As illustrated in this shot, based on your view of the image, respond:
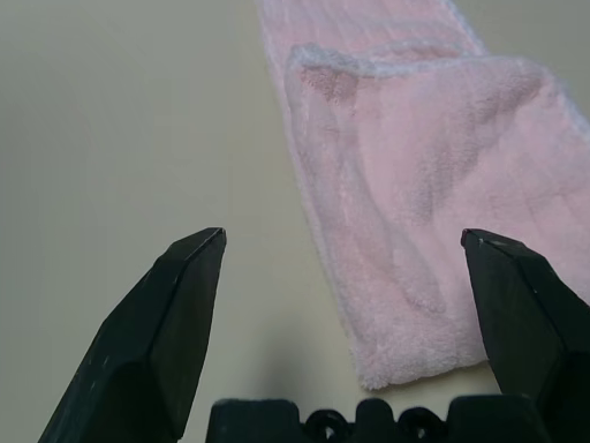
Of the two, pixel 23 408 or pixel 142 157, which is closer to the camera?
pixel 23 408

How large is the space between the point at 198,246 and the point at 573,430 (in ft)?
0.276

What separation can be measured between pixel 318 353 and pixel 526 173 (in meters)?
0.120

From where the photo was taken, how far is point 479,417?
6.3 cm

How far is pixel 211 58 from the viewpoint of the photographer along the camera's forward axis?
0.805 ft

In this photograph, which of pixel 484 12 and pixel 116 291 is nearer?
pixel 116 291

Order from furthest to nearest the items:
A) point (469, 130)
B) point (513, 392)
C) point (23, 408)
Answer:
point (469, 130) → point (23, 408) → point (513, 392)

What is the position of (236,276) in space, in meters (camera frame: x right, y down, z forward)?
(-0.023, 0.022, 0.179)

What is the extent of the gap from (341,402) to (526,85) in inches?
6.45

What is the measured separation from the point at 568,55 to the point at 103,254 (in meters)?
0.274

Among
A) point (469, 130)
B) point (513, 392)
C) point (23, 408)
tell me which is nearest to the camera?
point (513, 392)

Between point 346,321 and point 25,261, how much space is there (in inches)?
5.07

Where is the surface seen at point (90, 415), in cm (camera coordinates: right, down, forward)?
(-3.0, 2.9, 6.7)

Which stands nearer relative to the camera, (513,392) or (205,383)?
(513,392)

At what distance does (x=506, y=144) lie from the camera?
0.669ft

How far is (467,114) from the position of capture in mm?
207

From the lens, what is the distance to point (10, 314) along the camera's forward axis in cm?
16.7

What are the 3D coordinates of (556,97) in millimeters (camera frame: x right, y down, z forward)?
(122, -58, 208)

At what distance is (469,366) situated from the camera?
0.541ft

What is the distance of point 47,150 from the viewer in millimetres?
208

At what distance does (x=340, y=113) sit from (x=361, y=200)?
0.159 ft

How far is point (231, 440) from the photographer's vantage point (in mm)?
62

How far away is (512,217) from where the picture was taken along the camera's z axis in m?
0.191
